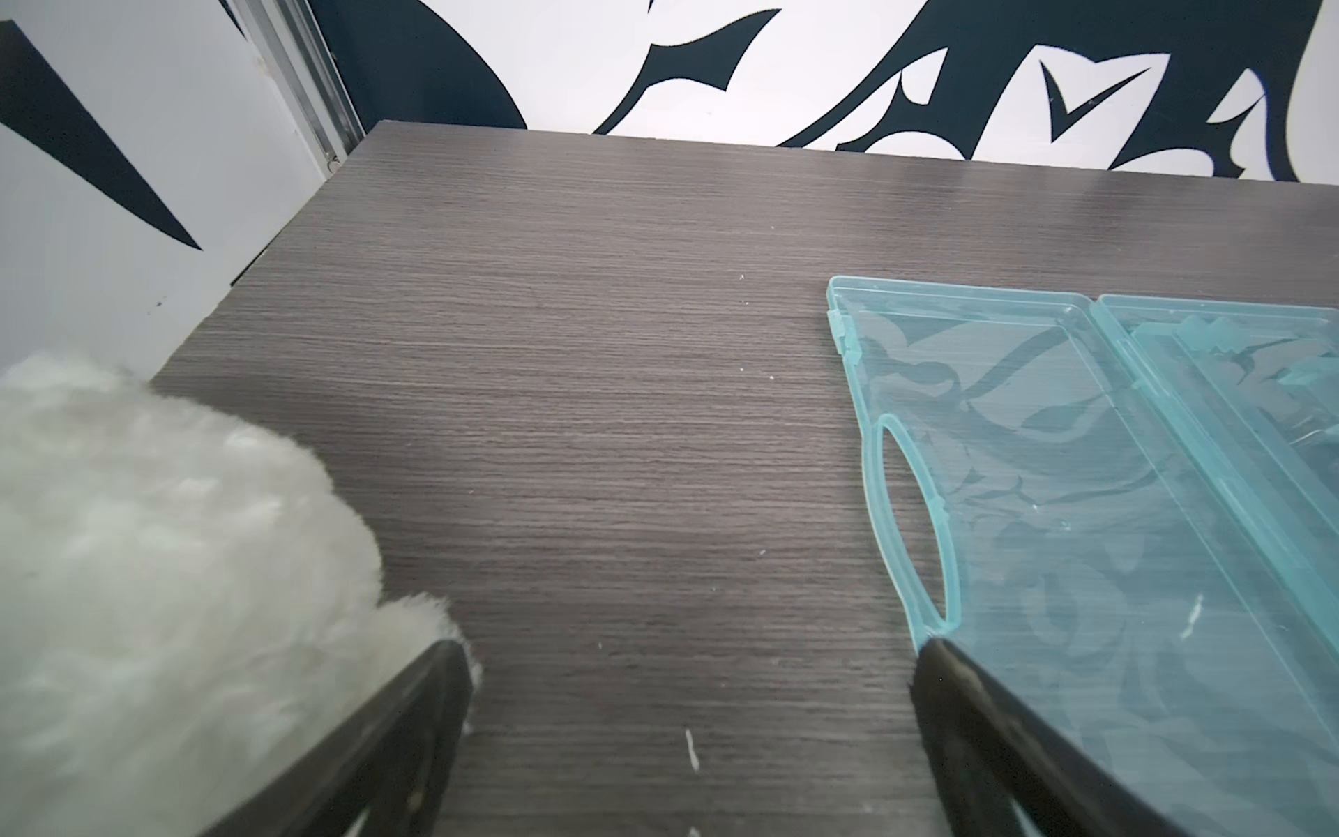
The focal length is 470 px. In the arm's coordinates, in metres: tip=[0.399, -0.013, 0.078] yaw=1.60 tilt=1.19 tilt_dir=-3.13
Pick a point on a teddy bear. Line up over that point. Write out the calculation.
Teddy bear: at (144, 579)
Going straight down, the gripper lands at: (666, 724)
Offset right in the picture ≈ -0.091 m
Offset up in the picture ≈ 0.006 m
Picture right, in the arm's axes = (cos(yaw), sin(yaw)) = (cos(1.60), sin(1.60)) = (-0.029, 1.000)
Picture up, in the arm's axes = (-sin(yaw), cos(yaw)) = (-1.000, -0.029)
Move = offset right × picture right + offset up × picture up = -0.091 × (-0.029, 1.000) + 0.006 × (-1.000, -0.029) = (-0.003, -0.091) m
Target = tip + move = (0.399, -0.013) + (-0.003, -0.091) = (0.396, -0.104) m
Distance to move = √((-0.003)² + (-0.091)²) = 0.091 m
Already lined up (within 0.02 m)? 0.091 ≥ 0.02, so no
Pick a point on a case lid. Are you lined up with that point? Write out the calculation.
Case lid: at (1087, 508)
Going straight down, the gripper lands at: (666, 724)
Offset right in the picture ≈ 0.173 m
Offset up in the picture ≈ 0.073 m
Picture right, in the arm's axes = (cos(yaw), sin(yaw)) = (cos(1.60), sin(1.60)) = (-0.029, 1.000)
Picture up, in the arm's axes = (-sin(yaw), cos(yaw)) = (-1.000, -0.029)
Move = offset right × picture right + offset up × picture up = 0.173 × (-0.029, 1.000) + 0.073 × (-1.000, -0.029) = (-0.078, 0.171) m
Target = tip + move = (0.399, -0.013) + (-0.078, 0.171) = (0.321, 0.158) m
Distance to move = √((-0.078)² + 0.171²) = 0.188 m
Lined up (within 0.02 m)? 0.188 ≥ 0.02, so no
